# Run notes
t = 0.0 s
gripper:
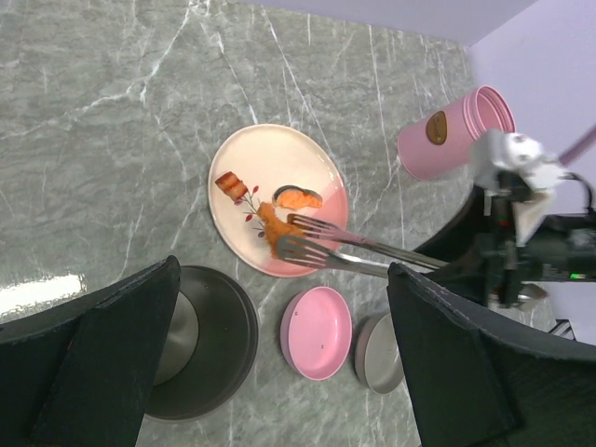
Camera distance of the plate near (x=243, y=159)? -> That's 47.0 cm.
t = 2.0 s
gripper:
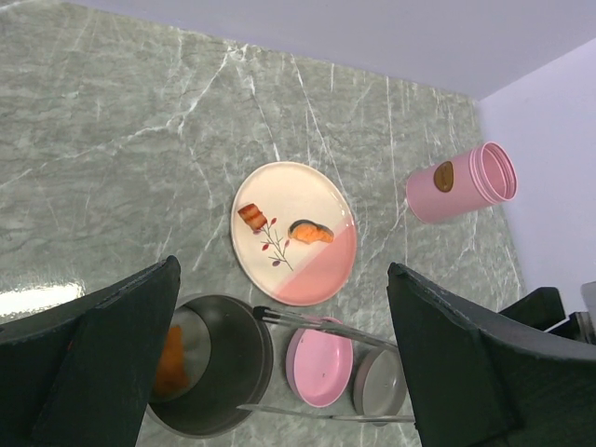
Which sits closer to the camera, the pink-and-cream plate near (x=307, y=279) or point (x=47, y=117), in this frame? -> Point (x=47, y=117), it seems.
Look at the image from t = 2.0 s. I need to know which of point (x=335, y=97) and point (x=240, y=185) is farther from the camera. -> Point (x=335, y=97).
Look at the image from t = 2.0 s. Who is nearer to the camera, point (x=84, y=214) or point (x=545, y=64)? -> Point (x=84, y=214) is nearer the lens.
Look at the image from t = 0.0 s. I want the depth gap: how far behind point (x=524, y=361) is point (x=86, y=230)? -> Just about 30.5 cm.
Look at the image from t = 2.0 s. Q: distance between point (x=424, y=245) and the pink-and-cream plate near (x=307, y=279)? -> Roughly 28.8 cm in a straight line.
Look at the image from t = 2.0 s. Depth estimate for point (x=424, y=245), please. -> Somewhere near 69.0 cm.
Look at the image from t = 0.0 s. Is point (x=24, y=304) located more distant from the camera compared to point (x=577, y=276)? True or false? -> true
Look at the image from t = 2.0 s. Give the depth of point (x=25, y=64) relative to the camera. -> Approximately 38.8 cm.
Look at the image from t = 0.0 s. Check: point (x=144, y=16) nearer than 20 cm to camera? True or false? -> false
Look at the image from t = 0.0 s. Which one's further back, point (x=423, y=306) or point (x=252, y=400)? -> Point (x=252, y=400) is further.
